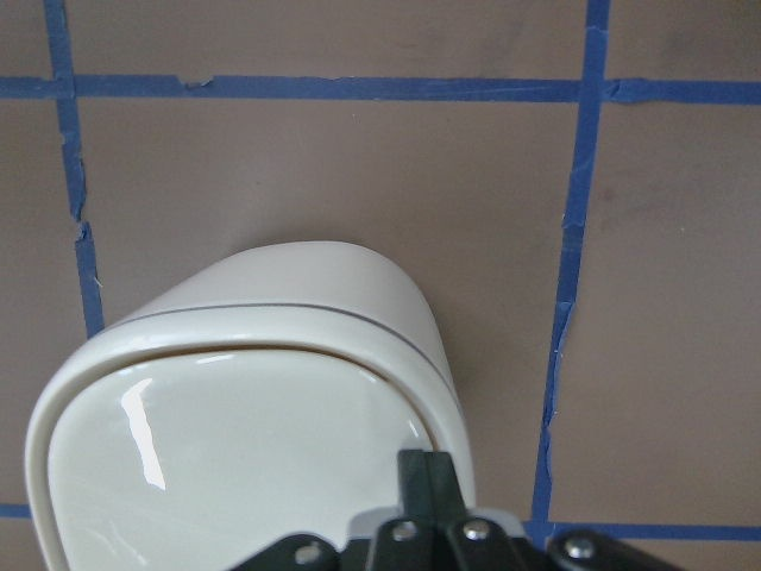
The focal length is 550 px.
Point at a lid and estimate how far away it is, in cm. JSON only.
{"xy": [188, 460], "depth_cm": 15.0}
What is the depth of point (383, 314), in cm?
17.1
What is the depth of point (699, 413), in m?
0.30
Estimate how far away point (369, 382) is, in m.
0.14
